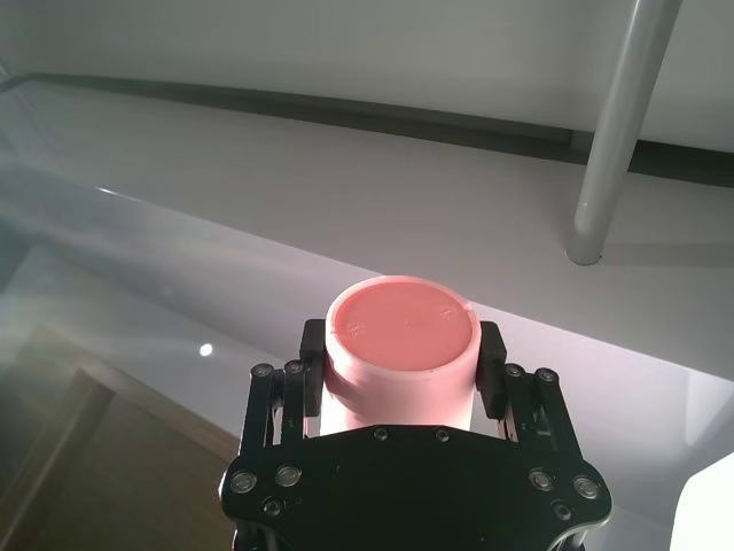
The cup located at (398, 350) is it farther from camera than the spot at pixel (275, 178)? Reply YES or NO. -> NO.
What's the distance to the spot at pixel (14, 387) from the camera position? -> The camera depth at the spot at pixel (14, 387) is 150 cm.
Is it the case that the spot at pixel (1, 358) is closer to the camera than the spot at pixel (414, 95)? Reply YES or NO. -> NO.
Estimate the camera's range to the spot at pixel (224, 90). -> From the viewpoint of this photo, the spot at pixel (224, 90) is 124 cm away.
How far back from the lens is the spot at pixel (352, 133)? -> Looking through the camera, the spot at pixel (352, 133) is about 103 cm away.
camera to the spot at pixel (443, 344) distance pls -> In camera coordinates, the spot at pixel (443, 344) has a depth of 15 cm.
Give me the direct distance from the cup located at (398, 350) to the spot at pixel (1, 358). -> A straight line from the cup located at (398, 350) to the spot at pixel (1, 358) would be 195 cm long.
